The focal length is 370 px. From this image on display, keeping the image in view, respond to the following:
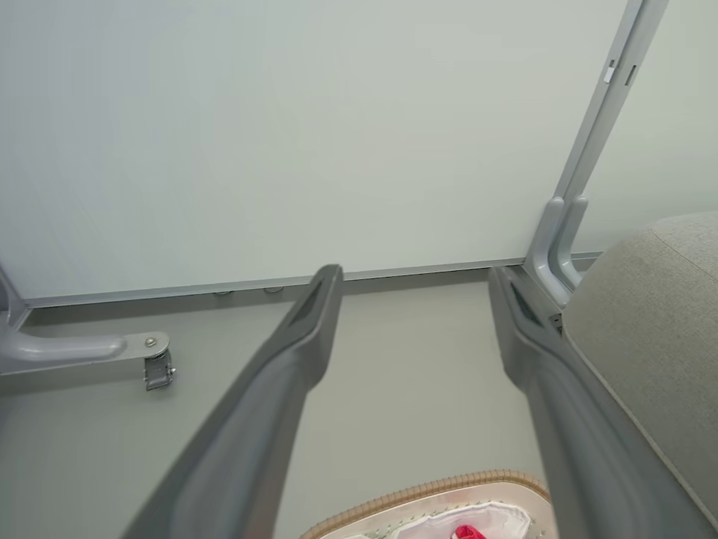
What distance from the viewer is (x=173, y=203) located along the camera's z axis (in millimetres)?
568

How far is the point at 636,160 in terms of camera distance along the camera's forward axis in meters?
0.690

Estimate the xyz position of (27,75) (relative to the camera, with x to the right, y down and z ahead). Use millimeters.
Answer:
(-382, -223, 436)

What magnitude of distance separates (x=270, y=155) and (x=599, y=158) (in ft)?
2.067

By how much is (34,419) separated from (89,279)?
0.211 metres

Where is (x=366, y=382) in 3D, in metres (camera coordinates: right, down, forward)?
(0.014, 0.191, 0.624)

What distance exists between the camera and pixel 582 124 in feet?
2.023

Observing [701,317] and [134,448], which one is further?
[134,448]

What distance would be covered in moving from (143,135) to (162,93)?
0.208 ft

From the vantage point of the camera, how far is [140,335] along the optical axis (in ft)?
1.927

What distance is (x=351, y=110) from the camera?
52.9 centimetres

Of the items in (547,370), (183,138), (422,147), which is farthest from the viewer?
(422,147)

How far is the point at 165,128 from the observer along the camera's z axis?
1.642ft

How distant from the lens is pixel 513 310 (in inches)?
3.29

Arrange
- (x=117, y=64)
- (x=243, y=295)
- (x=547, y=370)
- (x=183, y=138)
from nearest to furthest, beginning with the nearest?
(x=547, y=370), (x=117, y=64), (x=183, y=138), (x=243, y=295)

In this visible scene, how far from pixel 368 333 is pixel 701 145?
84.9cm

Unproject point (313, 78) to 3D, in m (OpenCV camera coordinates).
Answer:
(-0.060, -0.260, 0.493)

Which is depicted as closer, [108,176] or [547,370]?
[547,370]

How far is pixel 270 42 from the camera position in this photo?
0.458m

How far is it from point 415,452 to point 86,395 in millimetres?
500

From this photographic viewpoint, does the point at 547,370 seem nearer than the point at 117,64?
Yes

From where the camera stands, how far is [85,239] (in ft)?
1.888

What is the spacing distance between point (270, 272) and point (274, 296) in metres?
0.099
